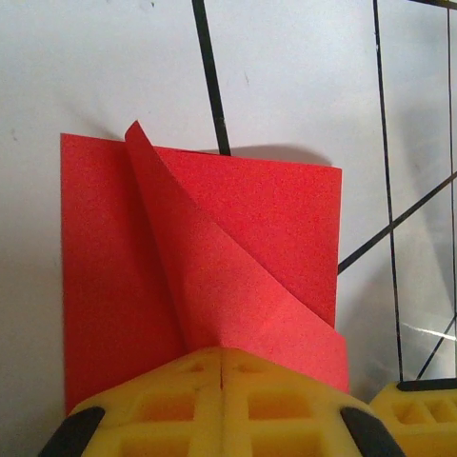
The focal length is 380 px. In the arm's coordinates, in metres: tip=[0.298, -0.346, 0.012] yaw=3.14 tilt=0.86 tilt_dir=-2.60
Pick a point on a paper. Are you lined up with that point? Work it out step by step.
Paper: at (222, 257)
Spot straight below the gripper: (205, 363)
Error right in the image: about 0.002 m
Error up in the image: about 0.028 m
Image right, in the arm's axes = (cos(yaw), sin(yaw)) = (cos(3.14), sin(3.14)) = (-1.000, 0.002)
Image up, in the arm's axes = (-sin(yaw), cos(yaw)) = (-0.002, -1.000)
Move = error right * image right + error up * image up = 0.002 * (-1.000, 0.002) + 0.028 * (-0.002, -1.000) = (-0.002, -0.028) m
New position = tip + move = (0.298, -0.346) + (-0.002, -0.028) = (0.296, -0.374) m
Length of the move = sqrt((-0.002)^2 + (-0.028)^2) = 0.028 m
Lined up (within 0.02 m)? 0.028 >= 0.02, so no
